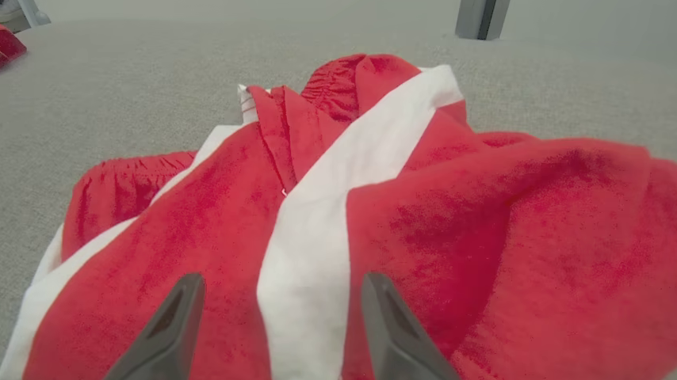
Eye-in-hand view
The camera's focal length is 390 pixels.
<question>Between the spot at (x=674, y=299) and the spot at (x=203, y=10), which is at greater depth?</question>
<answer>The spot at (x=203, y=10).</answer>
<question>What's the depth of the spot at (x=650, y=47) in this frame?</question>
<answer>0.608 metres.</answer>
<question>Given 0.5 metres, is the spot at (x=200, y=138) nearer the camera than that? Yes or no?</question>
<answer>Yes.</answer>
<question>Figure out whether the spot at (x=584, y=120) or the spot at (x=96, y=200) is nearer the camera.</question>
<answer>The spot at (x=96, y=200).</answer>
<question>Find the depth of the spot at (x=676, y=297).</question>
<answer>0.104 metres.</answer>
